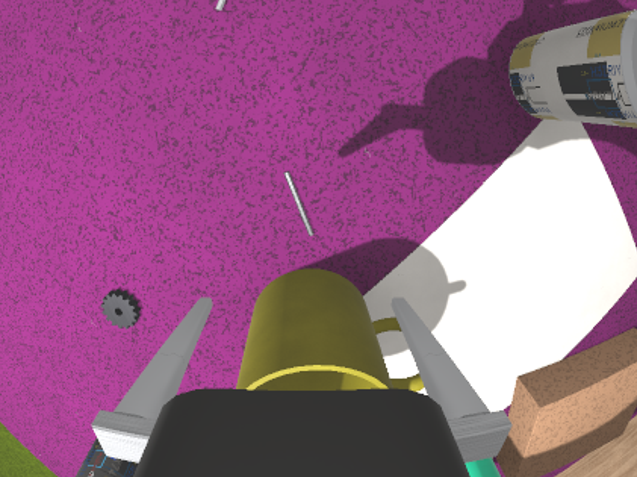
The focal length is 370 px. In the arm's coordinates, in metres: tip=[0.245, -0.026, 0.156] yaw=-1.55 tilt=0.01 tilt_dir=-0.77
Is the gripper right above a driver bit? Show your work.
Driver bit: at (298, 203)
Spot straight below the gripper: (301, 210)
Offset right in the picture: about -0.002 m
Offset up in the picture: about 0.005 m
Picture right, in the arm's axes = (cos(yaw), sin(yaw)) = (cos(-1.55), sin(-1.55)) = (0.021, -1.000)
Picture up, in the arm's axes = (-sin(yaw), cos(yaw)) = (1.000, 0.021)
Move = offset right * picture right + offset up * picture up = -0.002 * (0.021, -1.000) + 0.005 * (1.000, 0.021) = (0.005, 0.002) m
Target = tip + move = (0.245, -0.026) + (0.005, 0.002) = (0.250, -0.024) m
Distance to move = sqrt(0.005^2 + 0.002^2) = 0.005 m
Lined up (within 0.02 m)? 0.005 < 0.02, so yes
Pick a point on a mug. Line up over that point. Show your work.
Mug: at (316, 336)
Spot straight below the gripper: (301, 210)
Offset right in the picture: about 0.008 m
Offset up in the picture: about -0.045 m
Picture right, in the arm's axes = (cos(yaw), sin(yaw)) = (cos(-1.55), sin(-1.55)) = (0.021, -1.000)
Picture up, in the arm's axes = (-sin(yaw), cos(yaw)) = (1.000, 0.021)
Move = offset right * picture right + offset up * picture up = 0.008 * (0.021, -1.000) + (-0.045) * (1.000, 0.021) = (-0.045, -0.009) m
Target = tip + move = (0.245, -0.026) + (-0.045, -0.009) = (0.200, -0.035) m
Distance to move = sqrt((-0.045)^2 + (-0.009)^2) = 0.046 m
Lined up to begin with (within 0.02 m)? 0.046 >= 0.02, so no
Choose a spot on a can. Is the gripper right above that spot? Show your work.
Can: at (602, 71)
Spot straight below the gripper: (301, 210)
Offset right in the picture: about 0.155 m
Offset up in the picture: about 0.100 m
Picture right, in the arm's axes = (cos(yaw), sin(yaw)) = (cos(-1.55), sin(-1.55)) = (0.021, -1.000)
Picture up, in the arm's axes = (-sin(yaw), cos(yaw)) = (1.000, 0.021)
Move = offset right * picture right + offset up * picture up = 0.155 * (0.021, -1.000) + 0.100 * (1.000, 0.021) = (0.103, -0.153) m
Target = tip + move = (0.245, -0.026) + (0.103, -0.153) = (0.348, -0.179) m
Distance to move = sqrt(0.103^2 + (-0.153)^2) = 0.184 m
Lined up (within 0.02 m)? 0.184 >= 0.02, so no
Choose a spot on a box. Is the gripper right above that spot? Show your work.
Box: at (575, 406)
Spot straight below the gripper: (301, 210)
Offset right in the picture: about 0.274 m
Offset up in the picture: about -0.190 m
Picture right, in the arm's axes = (cos(yaw), sin(yaw)) = (cos(-1.55), sin(-1.55)) = (0.021, -1.000)
Picture up, in the arm's axes = (-sin(yaw), cos(yaw)) = (1.000, 0.021)
Move = offset right * picture right + offset up * picture up = 0.274 * (0.021, -1.000) + (-0.190) * (1.000, 0.021) = (-0.184, -0.278) m
Target = tip + move = (0.245, -0.026) + (-0.184, -0.278) = (0.061, -0.304) m
Distance to move = sqrt((-0.184)^2 + (-0.278)^2) = 0.333 m
Lined up (within 0.02 m)? 0.333 >= 0.02, so no
